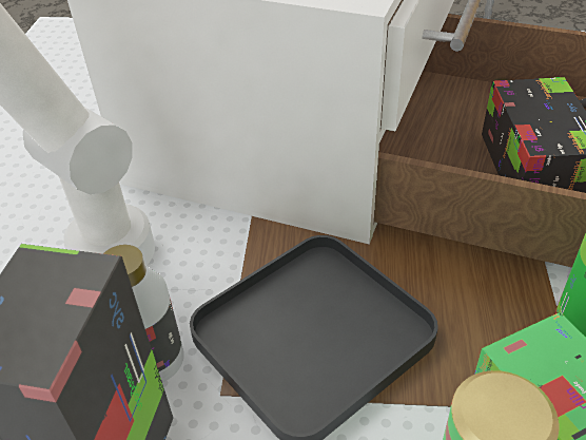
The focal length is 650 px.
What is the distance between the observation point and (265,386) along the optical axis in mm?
492

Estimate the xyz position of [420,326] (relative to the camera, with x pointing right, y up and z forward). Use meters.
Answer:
(0.103, -0.086, 0.528)

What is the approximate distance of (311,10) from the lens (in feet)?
1.524

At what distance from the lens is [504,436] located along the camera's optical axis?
31.9 cm

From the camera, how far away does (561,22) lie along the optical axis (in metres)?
2.318

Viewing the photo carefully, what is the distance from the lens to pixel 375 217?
602 mm

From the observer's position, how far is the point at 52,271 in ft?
1.157

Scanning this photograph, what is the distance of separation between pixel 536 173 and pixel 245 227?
270 millimetres

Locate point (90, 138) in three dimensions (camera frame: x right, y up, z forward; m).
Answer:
(-0.150, 0.060, 0.483)

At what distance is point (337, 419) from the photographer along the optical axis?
461 millimetres

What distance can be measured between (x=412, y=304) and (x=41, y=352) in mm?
312

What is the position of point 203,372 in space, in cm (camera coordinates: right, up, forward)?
(-7.0, -12.0, 50.8)

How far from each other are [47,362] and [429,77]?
594 mm

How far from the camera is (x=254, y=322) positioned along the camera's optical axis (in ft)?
1.761

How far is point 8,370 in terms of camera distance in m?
0.307
